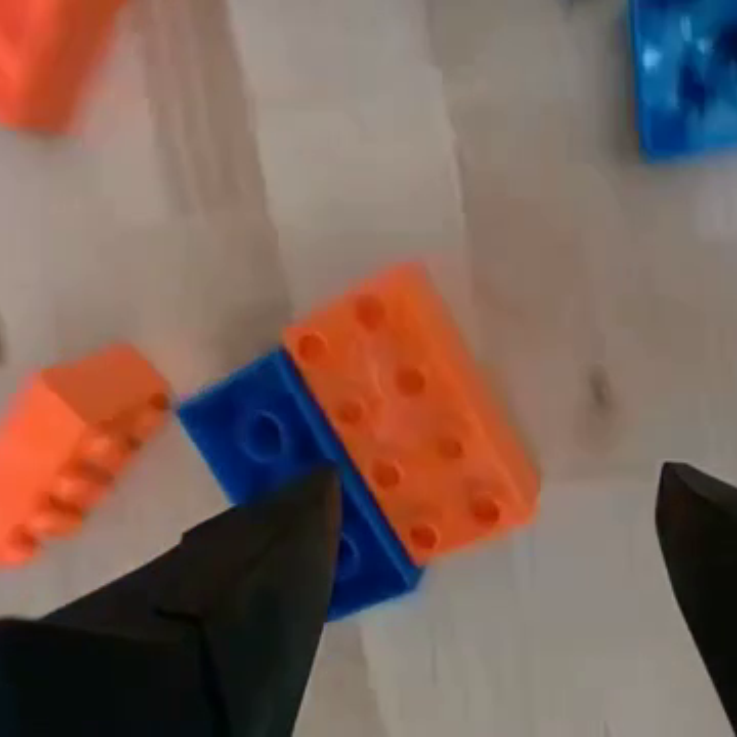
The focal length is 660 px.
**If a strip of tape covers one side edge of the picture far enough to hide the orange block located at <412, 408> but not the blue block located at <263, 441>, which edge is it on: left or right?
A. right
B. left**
A. right

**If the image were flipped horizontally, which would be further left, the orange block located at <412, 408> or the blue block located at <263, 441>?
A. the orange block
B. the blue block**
A. the orange block

